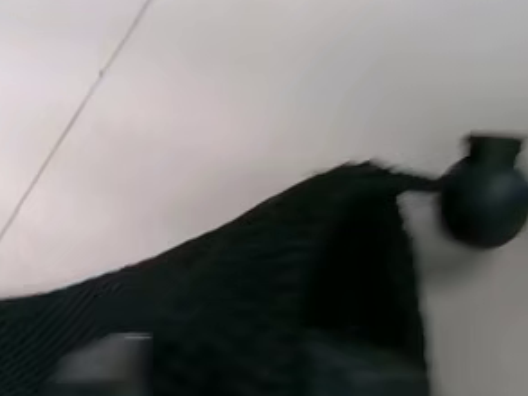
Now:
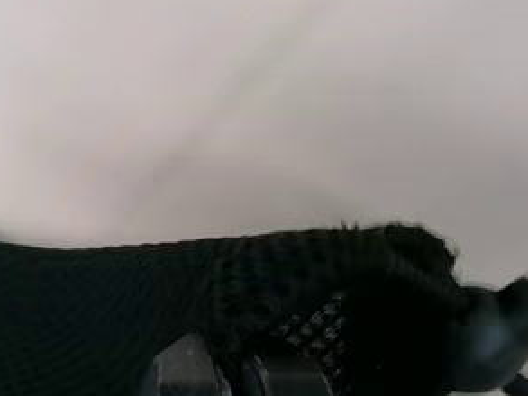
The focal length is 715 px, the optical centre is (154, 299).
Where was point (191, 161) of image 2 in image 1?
[76, 163]
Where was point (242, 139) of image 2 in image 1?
[112, 137]
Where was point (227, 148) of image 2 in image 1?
[102, 147]
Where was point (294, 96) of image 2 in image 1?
[149, 92]
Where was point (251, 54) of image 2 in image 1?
[117, 66]
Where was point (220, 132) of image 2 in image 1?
[96, 135]
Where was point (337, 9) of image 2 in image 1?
[179, 14]
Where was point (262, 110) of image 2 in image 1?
[126, 110]
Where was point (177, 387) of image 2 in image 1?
on the gripper
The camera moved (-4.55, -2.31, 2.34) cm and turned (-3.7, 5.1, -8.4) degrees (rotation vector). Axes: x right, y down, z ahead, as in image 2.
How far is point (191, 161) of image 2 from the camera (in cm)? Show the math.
In image 1: (76, 163)
Lens distortion: small
Without the rotation = (76, 163) rotated by (3.7, -5.1, 8.4) degrees = (34, 98)
Parallax in x = 34 - 191 = -157 px
Pixels from centre = 34 - 154 = -120 px
Depth = (focal length * move right - pixels from centre * move ahead) / parallax = (715 * (-4.55) - (-120) * 2.34) / (-157) = (-3253.25 - (-280.8)) / (-157) = -2972.45 / (-157) = 18.9 cm
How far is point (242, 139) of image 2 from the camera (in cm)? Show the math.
In image 1: (112, 137)
Lens distortion: small
Without the rotation = (112, 137) rotated by (3.7, -5.1, 8.4) degrees = (75, 77)
Parallax in x = 75 - 242 = -167 px
Pixels from centre = 75 - 154 = -79 px
Depth = (focal length * move right - pixels from centre * move ahead) / parallax = (715 * (-4.55) - (-79) * 2.34) / (-167) = (-3253.25 - (-184.86)) / (-167) = -3068.39 / (-167) = 18.4 cm
